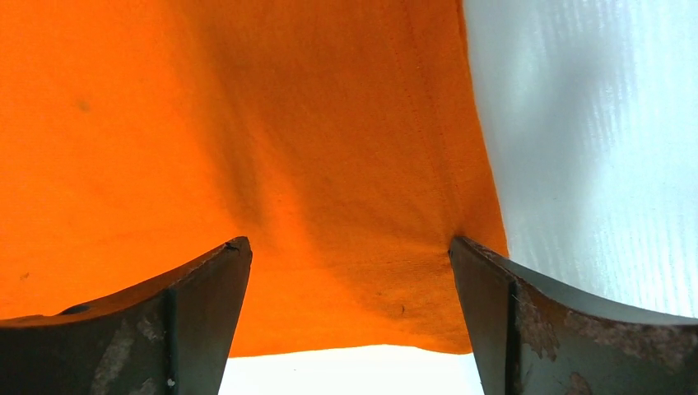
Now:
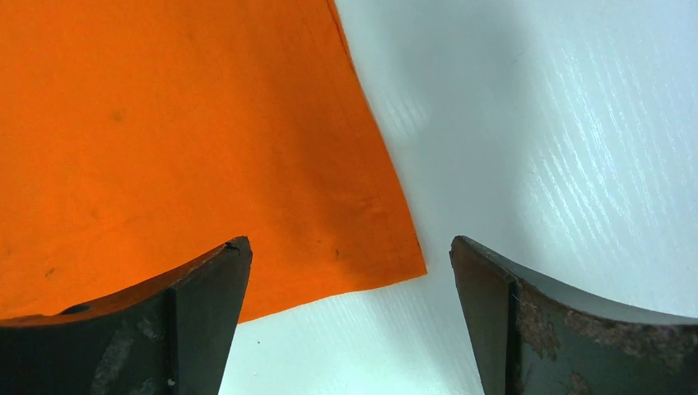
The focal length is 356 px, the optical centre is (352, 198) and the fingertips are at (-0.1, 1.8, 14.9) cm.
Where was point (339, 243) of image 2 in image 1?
[407, 300]
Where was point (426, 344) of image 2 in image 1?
out of view
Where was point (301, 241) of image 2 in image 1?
[356, 292]
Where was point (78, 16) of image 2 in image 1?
out of view
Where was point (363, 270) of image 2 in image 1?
[436, 333]
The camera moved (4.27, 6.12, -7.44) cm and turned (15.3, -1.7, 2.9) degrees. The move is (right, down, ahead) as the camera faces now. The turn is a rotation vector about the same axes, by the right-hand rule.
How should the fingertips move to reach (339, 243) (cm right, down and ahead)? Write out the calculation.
Match in image 1: (407, 300)
Lens distortion: small
Without the rotation = (407, 300) rotated by (-15.3, 1.7, -2.9) degrees = (434, 411)
Parallax in y = 411 − 243 = 168 px
Pixels from centre = 411 − 198 = 213 px
Depth = (focal length × move down − pixels from centre × move ahead) ÷ parallax = (356 × 6.12 − 213 × (-7.44)) ÷ 168 = (2178.72 − (-1584.72)) ÷ 168 = 3763.44 ÷ 168 = 22.4 cm
Right of the camera = (x − centre x) × depth ÷ focal length = (339 − 352) × 22.4 ÷ 356 = -0.8 cm
Down from the camera = (y − centre y) × depth ÷ focal length = (243 − 198) × 22.4 ÷ 356 = 2.8 cm
Offset = (right, down, depth) − fingertips = (-0.8, 2.8, 22.4) − (-0.1, 1.8, 14.9) = (-0.7, 1.0, 7.5) cm
Between the fingers? no
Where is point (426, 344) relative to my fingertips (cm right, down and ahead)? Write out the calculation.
Match in image 1: out of view, so can't triangulate
Depth by eye ≈ 22.7 cm
Right of the camera = (x − centre x) × depth ÷ focal length = (426 − 352) × 22.7 ÷ 356 = 4.7 cm
Down from the camera = (y − centre y) × depth ÷ focal length = (344 − 198) × 22.7 ÷ 356 = 9.3 cm
Offset = (right, down, depth) − fingertips = (4.7, 9.3, 22.7) − (-0.1, 1.8, 14.9) = (4.8, 7.5, 7.8) cm
Between the fingers? no
